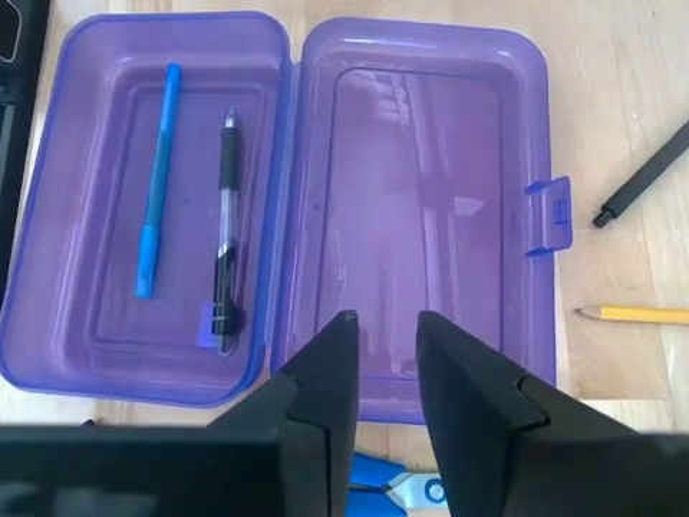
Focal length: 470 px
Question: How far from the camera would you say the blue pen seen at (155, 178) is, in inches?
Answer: 11.0

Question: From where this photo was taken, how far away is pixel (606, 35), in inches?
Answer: 10.9

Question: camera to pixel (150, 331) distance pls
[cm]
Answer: 26.2

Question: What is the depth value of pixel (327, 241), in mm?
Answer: 265

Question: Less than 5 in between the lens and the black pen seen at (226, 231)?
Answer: No

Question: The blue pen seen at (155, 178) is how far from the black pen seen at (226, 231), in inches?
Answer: 2.3

